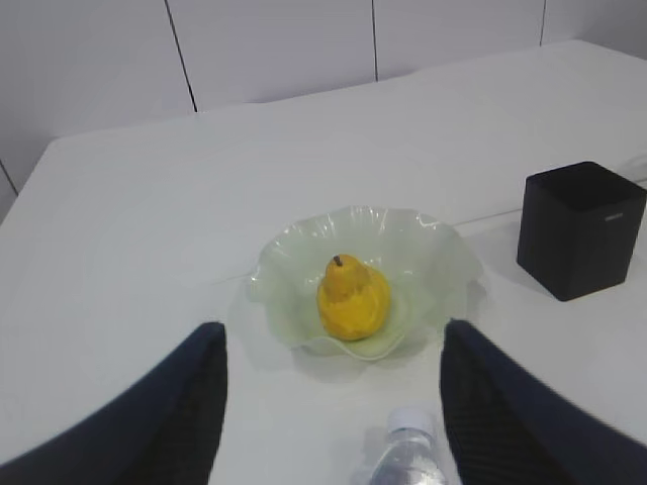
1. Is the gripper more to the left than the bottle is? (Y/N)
Y
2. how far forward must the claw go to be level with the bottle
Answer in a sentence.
It's 14.0 centimetres.
